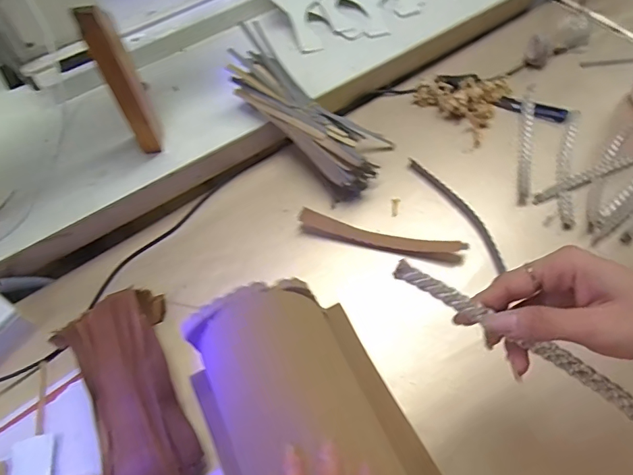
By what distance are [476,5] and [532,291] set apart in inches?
21.83

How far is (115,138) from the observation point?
0.568 metres

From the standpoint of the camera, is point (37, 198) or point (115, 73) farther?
point (37, 198)

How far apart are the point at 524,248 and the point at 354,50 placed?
0.369 metres

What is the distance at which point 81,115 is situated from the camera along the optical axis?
0.597 m

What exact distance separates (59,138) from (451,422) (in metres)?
0.569

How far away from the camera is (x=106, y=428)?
1.235 ft

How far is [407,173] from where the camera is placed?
0.550m

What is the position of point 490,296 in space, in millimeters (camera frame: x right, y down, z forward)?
(114, 38, 290)

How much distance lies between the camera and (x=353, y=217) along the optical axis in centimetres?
52.5

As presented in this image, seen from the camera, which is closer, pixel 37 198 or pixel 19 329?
pixel 19 329

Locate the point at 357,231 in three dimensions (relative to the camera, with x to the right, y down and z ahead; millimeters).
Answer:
(46, -7, 505)

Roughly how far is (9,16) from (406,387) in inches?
26.58

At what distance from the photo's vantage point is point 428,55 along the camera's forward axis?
2.182ft

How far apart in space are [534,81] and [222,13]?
0.457m

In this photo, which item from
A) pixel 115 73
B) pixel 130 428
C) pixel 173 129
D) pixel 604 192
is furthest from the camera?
pixel 173 129

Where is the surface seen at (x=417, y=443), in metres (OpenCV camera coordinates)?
(0.084, 0.172, 0.371)

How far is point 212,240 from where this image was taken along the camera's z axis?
0.523m

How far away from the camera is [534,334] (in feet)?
0.884

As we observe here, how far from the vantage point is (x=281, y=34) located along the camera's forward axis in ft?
2.110

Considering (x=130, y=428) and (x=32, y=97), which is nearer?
(x=130, y=428)

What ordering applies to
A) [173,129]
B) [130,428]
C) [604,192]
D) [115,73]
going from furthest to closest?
[173,129] → [604,192] → [115,73] → [130,428]

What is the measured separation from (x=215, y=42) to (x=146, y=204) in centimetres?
27.4
